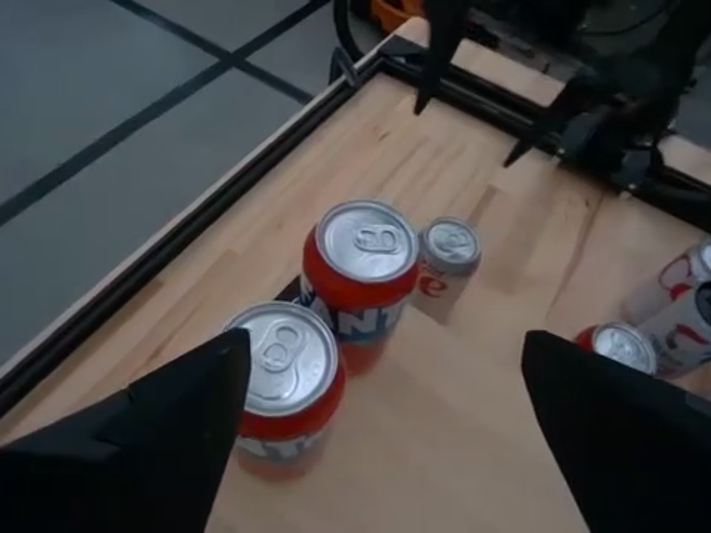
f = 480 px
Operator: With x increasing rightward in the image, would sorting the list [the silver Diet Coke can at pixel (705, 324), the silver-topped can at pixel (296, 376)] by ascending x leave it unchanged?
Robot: no
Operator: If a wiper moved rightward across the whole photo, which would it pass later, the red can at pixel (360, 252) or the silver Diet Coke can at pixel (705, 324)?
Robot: the silver Diet Coke can
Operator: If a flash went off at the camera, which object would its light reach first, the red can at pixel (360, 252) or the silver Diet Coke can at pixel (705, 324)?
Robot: the red can
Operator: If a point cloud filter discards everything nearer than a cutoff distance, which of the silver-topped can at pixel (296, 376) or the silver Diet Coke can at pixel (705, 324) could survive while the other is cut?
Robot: the silver Diet Coke can
